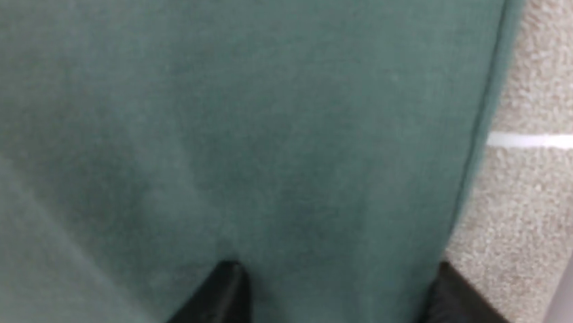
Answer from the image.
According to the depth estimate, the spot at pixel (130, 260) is 0.116 meters from the camera.
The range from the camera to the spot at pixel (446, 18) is 0.085 meters.
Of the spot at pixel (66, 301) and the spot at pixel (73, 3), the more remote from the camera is the spot at pixel (66, 301).
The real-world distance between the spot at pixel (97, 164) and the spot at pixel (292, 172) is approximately 0.033 meters.
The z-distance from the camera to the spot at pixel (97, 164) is 0.105 meters.
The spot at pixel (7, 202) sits 0.111 meters from the camera.
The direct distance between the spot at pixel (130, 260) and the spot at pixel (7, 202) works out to 0.023 meters.
